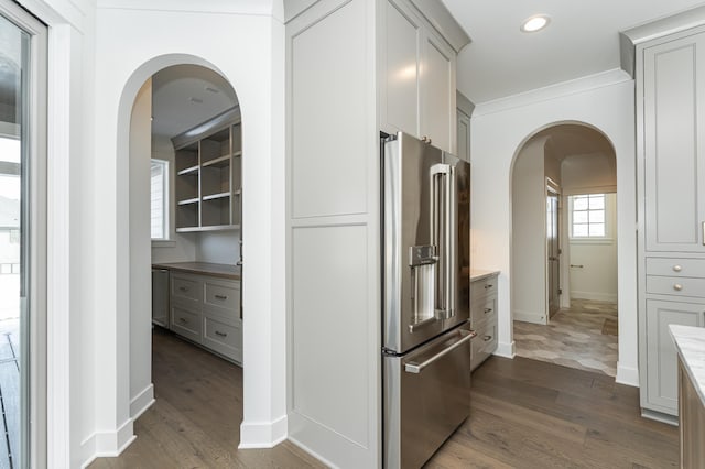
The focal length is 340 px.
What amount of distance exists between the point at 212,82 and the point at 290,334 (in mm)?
2375

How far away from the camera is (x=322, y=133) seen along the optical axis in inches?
73.6

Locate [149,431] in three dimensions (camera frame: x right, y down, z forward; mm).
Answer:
(-1287, 1246, 2125)

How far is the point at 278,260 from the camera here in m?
2.06

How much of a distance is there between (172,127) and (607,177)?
22.9 feet

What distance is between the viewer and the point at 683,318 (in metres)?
2.17

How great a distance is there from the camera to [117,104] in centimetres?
194

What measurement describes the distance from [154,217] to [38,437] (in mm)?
3540

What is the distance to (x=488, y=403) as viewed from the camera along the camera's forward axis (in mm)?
2518

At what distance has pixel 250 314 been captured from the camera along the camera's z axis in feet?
6.63

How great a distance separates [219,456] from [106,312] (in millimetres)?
1040

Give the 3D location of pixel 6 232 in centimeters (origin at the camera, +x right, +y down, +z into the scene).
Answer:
(-159, -1, 154)

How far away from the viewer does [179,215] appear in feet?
15.4

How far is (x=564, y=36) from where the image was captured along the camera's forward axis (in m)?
2.40

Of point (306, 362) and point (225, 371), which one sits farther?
point (225, 371)

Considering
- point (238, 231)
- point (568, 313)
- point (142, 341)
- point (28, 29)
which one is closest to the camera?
point (28, 29)

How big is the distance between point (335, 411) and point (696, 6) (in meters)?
3.22

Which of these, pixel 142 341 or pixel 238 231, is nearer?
pixel 142 341

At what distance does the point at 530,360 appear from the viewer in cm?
340

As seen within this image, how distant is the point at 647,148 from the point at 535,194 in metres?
2.78

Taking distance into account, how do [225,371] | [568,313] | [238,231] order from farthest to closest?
[568,313]
[238,231]
[225,371]

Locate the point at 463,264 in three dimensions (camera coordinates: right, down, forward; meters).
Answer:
(0.73, 0.20, 2.20)

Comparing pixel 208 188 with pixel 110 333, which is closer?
pixel 110 333
